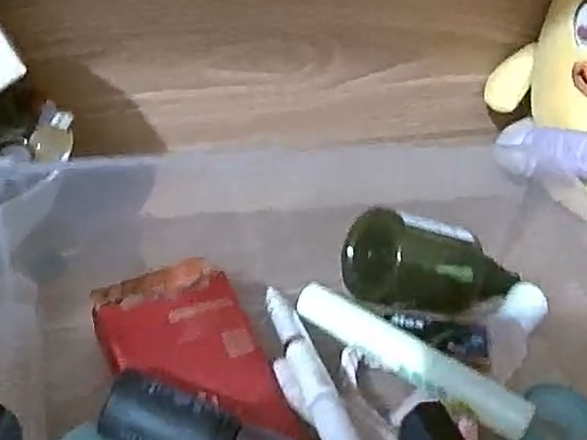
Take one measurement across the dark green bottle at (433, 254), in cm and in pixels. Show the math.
Real size ≈ 3.8 cm
Endpoints: (420, 309), (441, 223)
Apparent size = √((441 - 420)² + (309 - 223)²) = 89 px
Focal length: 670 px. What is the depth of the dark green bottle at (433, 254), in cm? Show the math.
Distance = focal length · real size / apparent size = 670 · 3.8 / 89 = 28.6 cm
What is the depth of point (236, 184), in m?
0.268
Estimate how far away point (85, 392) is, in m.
0.257
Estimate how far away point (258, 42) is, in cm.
36.4
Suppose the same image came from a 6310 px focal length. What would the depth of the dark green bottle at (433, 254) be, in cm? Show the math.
Distance = focal length · real size / apparent size = 6310 · 3.8 / 89 = 269.4 cm
